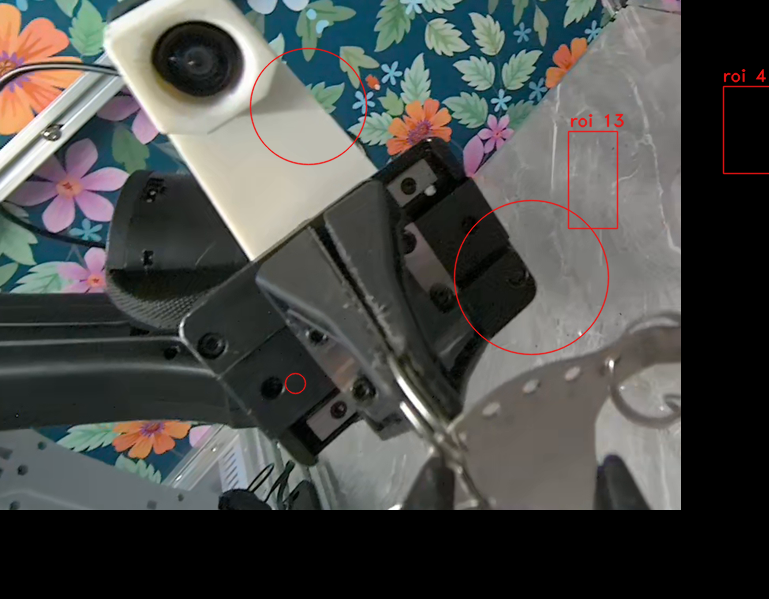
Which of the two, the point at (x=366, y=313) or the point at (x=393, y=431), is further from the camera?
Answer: point at (x=393, y=431)
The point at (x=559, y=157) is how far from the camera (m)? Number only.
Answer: 0.631
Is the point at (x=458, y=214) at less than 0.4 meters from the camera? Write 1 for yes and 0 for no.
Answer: 1
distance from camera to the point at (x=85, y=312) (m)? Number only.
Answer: 0.323
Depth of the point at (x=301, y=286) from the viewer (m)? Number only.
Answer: 0.156
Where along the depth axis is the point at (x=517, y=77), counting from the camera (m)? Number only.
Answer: 0.772
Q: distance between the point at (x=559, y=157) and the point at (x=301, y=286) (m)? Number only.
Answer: 0.568
